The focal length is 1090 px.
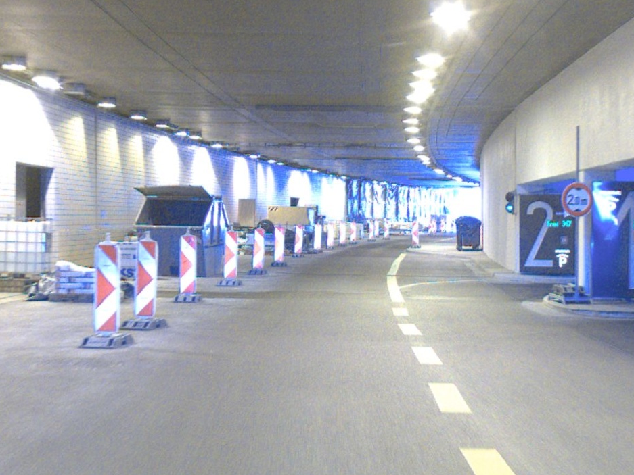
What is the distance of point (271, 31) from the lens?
17951 millimetres

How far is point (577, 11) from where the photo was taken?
15.7 meters

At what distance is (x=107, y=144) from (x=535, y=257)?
12625 mm

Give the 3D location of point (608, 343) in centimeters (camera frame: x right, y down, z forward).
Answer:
(372, 129, 1390)

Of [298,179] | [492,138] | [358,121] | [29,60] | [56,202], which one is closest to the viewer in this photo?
[29,60]

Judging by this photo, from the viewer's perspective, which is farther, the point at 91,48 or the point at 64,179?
the point at 64,179

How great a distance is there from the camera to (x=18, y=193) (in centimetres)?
2475

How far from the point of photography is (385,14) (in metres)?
16.3

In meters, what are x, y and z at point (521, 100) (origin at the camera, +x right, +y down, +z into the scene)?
(5.21, -3.33, 27.73)

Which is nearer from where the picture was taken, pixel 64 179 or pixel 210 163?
pixel 64 179

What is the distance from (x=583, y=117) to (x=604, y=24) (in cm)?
340

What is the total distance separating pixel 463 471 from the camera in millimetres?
6805

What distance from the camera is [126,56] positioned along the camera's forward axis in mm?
21001

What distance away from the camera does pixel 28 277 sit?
21.8 metres

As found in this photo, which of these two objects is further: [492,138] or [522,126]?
[492,138]

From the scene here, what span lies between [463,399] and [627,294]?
10.8m

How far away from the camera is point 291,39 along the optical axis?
62.1ft

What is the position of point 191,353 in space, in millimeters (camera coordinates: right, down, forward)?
(-1423, 1255, 12509)

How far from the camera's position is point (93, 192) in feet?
99.4

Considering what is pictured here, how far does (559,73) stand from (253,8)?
8.84 metres

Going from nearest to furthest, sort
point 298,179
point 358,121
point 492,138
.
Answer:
point 358,121 → point 492,138 → point 298,179

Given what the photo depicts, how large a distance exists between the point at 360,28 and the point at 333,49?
2444mm

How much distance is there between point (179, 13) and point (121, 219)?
704 inches
